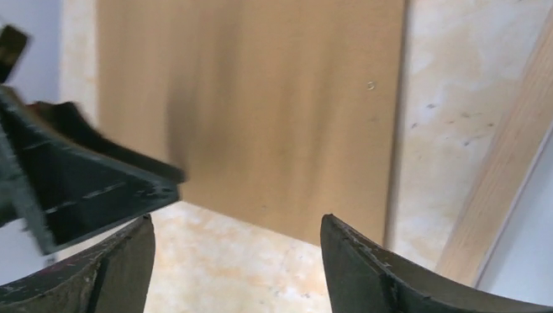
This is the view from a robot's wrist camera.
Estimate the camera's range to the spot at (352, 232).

roughly 12.2 cm

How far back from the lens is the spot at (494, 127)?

roughly 16.5 cm

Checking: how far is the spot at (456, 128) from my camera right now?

roughly 17.5 cm

